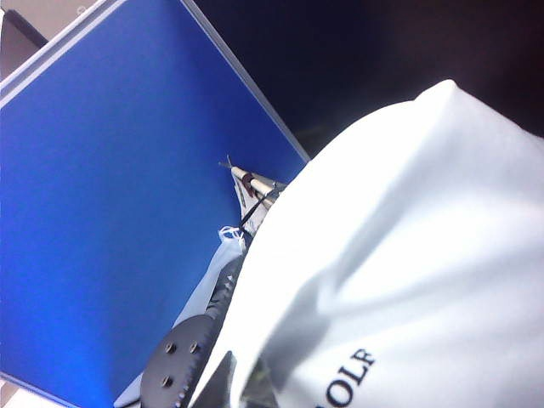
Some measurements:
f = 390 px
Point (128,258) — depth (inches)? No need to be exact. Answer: approximately 24 in
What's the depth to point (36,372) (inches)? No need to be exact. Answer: approximately 21 in
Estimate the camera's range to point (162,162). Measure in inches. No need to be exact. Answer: approximately 25 in
